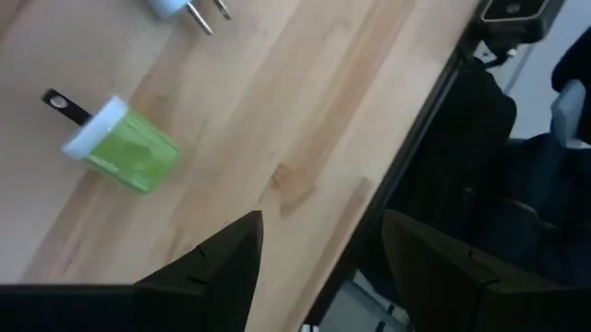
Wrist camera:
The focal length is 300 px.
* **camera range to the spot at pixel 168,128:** 5.8 in
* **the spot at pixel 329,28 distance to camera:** 7.2 in
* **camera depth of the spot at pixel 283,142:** 7.3 in
